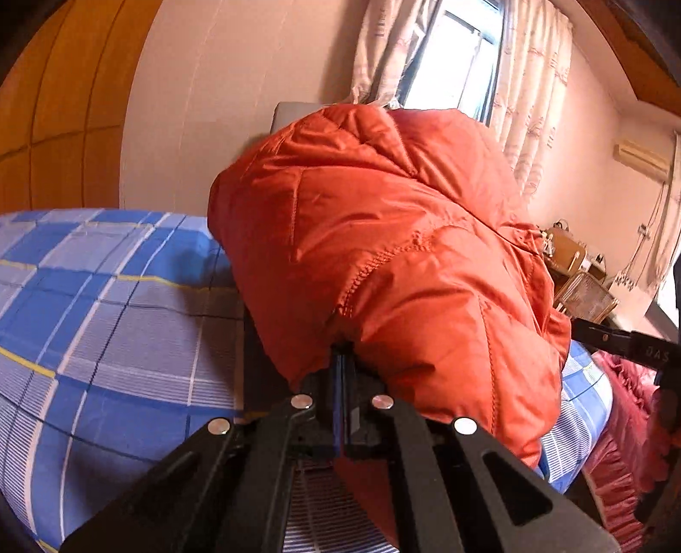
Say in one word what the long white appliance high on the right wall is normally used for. Cooling
quick check: the orange quilted puffer jacket at (383, 256) or the spot at (205, 202) closer to cam? Answer in JSON. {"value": "orange quilted puffer jacket at (383, 256)"}
Range to the spot at (510, 139)? Use cm. Answer in JSON. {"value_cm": 114.5}
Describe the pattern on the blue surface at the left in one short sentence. It has a plaid pattern with white, dark and yellow lines.
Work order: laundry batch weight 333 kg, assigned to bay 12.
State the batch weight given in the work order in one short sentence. The batch weight is 333 kg.
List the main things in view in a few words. Orange padded jacket, blue cloth, curtains, window, air conditioner, black gripper
How far does the spot at (505, 479) lie from the point of view of this shot? Use cm. Answer in JSON. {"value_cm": 4.3}
